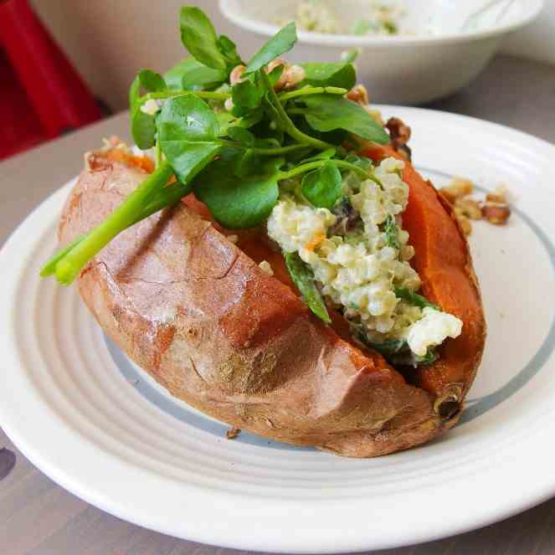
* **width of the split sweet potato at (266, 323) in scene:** 83 mm.
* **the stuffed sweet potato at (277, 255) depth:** 291 mm.
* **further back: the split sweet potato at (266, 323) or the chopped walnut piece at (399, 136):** The chopped walnut piece.
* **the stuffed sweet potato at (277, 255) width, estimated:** 95 mm.
